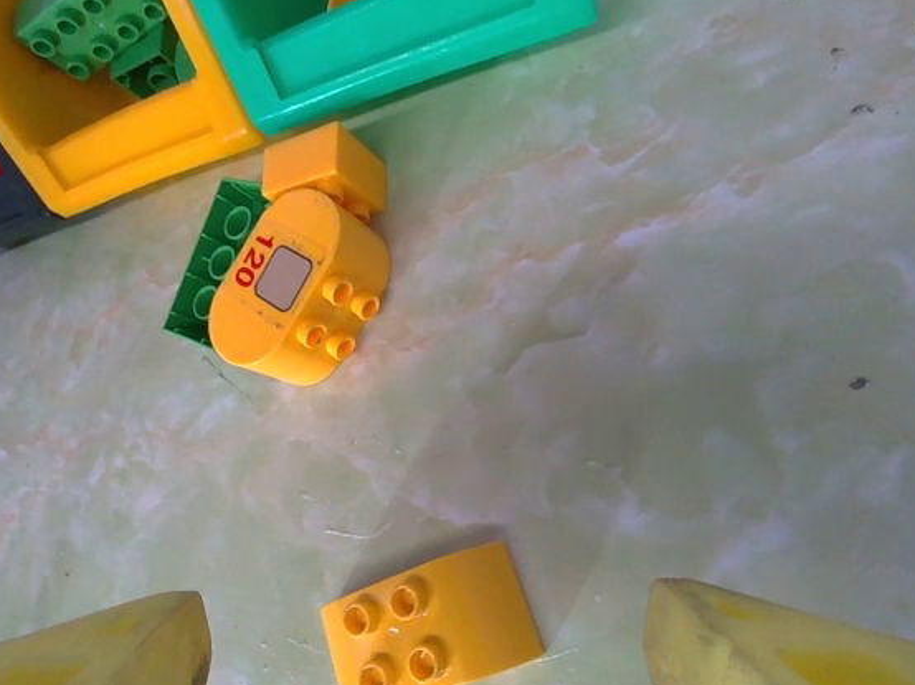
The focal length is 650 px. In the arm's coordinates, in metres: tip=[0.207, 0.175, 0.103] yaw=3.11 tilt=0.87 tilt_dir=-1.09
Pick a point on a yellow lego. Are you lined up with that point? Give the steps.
Yellow lego: at (445, 624)
Going straight down, the gripper lands at: (603, 588)
Gap right in the image: about -0.037 m
Gap up in the image: about -0.008 m
Image right, in the arm's axes = (cos(yaw), sin(yaw)) = (cos(3.11), sin(3.11)) = (-1.000, 0.032)
Image up, in the arm's axes = (-sin(yaw), cos(yaw)) = (-0.032, -1.000)
Move = gap right * image right + gap up * image up = -0.037 * (-1.000, 0.032) + (-0.008) * (-0.032, -1.000) = (0.037, 0.007) m
Goal = tip + move = (0.207, 0.175) + (0.037, 0.007) = (0.244, 0.182) m
Length of the move = sqrt(0.037^2 + 0.007^2) = 0.038 m
Lined up (within 0.02 m)? 0.038 >= 0.02, so no
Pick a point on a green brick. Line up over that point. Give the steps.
Green brick: at (238, 207)
Going straight down, the gripper lands at: (603, 588)
Gap right in the image: about -0.115 m
Gap up in the image: about 0.137 m
Image right, in the arm's axes = (cos(yaw), sin(yaw)) = (cos(3.11), sin(3.11)) = (-1.000, 0.032)
Image up, in the arm's axes = (-sin(yaw), cos(yaw)) = (-0.032, -1.000)
Move = gap right * image right + gap up * image up = -0.115 * (-1.000, 0.032) + 0.137 * (-0.032, -1.000) = (0.111, -0.141) m
Goal = tip + move = (0.207, 0.175) + (0.111, -0.141) = (0.318, 0.034) m
Length of the move = sqrt(0.111^2 + (-0.141)^2) = 0.179 m
Lined up before moving (within 0.02 m)? 0.179 >= 0.02, so no
